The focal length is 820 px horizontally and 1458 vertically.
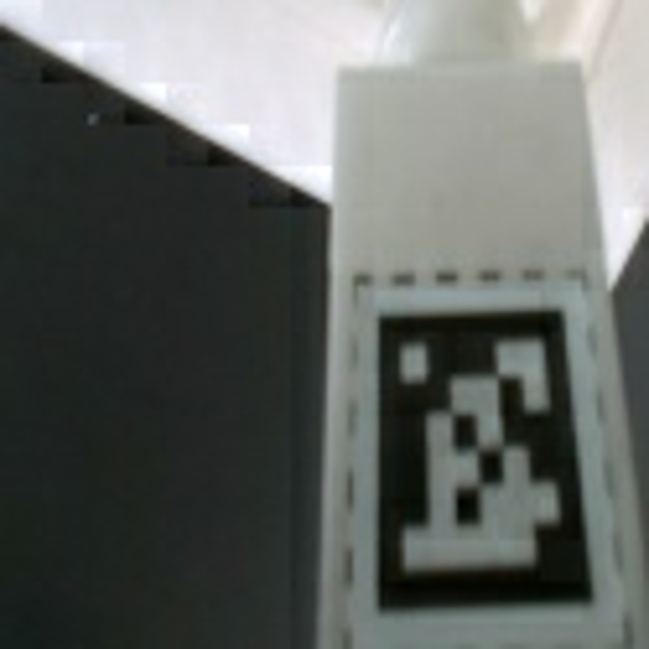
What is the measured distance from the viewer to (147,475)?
24.3cm

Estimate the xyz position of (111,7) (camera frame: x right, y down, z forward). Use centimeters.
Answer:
(-3.6, -3.1, 14.7)

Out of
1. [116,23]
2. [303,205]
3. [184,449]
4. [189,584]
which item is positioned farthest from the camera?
[189,584]

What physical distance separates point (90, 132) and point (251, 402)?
0.195 feet

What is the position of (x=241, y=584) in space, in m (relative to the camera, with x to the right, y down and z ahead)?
(-0.026, 0.046, 0.263)

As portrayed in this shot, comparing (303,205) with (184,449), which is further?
(184,449)

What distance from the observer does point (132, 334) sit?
22.1 cm

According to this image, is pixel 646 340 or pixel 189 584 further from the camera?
pixel 189 584

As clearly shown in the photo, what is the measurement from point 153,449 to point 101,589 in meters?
0.045

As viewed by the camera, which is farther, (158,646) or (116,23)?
(158,646)

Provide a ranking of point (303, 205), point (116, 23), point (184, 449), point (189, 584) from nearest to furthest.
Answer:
1. point (116, 23)
2. point (303, 205)
3. point (184, 449)
4. point (189, 584)

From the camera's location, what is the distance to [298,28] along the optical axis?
14.6 centimetres

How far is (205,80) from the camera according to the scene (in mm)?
151

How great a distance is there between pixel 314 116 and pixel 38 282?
95mm

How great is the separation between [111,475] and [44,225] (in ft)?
0.174

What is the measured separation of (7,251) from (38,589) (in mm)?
81

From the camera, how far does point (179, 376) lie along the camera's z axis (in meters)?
0.226

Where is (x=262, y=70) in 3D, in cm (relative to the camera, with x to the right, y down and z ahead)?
(-1.1, -2.6, 14.9)

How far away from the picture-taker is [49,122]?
195 millimetres

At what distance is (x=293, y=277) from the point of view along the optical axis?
209 mm

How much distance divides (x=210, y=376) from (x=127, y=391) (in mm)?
23

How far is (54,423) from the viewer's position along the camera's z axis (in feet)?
0.777

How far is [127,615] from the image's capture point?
0.895 feet
